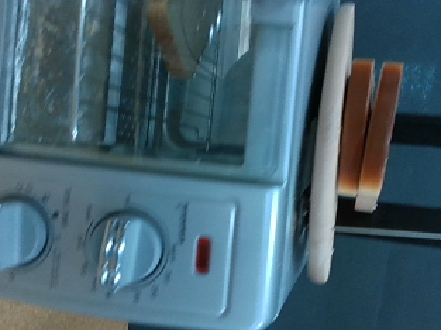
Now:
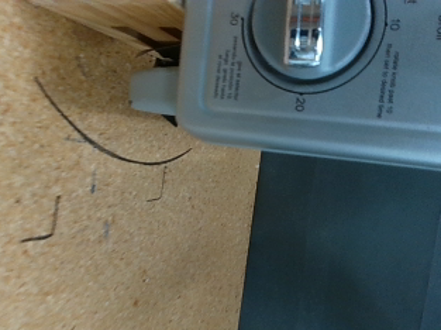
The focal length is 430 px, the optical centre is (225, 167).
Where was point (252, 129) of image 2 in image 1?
out of view
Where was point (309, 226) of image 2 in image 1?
hidden
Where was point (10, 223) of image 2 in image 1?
out of view
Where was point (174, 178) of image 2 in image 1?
hidden
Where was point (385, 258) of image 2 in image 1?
hidden
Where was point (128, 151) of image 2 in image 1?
out of view
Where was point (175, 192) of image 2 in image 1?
hidden
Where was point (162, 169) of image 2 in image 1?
hidden
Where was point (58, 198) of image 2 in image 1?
out of view
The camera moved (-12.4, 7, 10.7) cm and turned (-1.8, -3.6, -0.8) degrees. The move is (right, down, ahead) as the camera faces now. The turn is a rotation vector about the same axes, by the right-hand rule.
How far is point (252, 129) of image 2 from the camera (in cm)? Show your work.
Match in image 1: out of view, so can't triangulate
Depth by eye ≈ 13.9 cm
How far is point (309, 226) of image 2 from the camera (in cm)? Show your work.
Match in image 1: hidden, so can't triangulate
Depth by eye ≈ 48.6 cm
